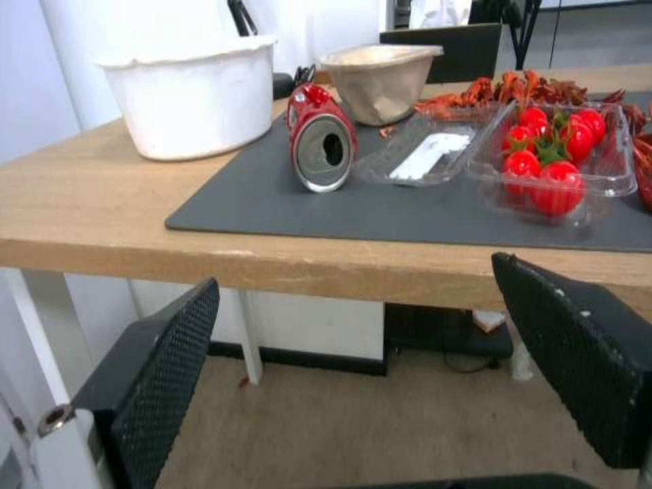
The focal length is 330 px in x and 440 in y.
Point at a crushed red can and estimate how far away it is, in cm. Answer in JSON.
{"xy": [322, 133], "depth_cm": 28.5}
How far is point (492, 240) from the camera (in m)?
0.223
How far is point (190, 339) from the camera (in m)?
0.098
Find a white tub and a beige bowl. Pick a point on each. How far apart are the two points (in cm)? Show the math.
White tub: at (200, 104), depth ≈ 38.0 cm
Beige bowl: at (379, 79), depth ≈ 40.4 cm
Difference across the image ≈ 21.2 cm
Depth difference = 40.4 - 38.0 = 2.4 cm
Straight-line distance = √(difference across the image² + depth difference²) = √(21.2² + 2.4²) = 21.3 cm
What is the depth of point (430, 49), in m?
0.434
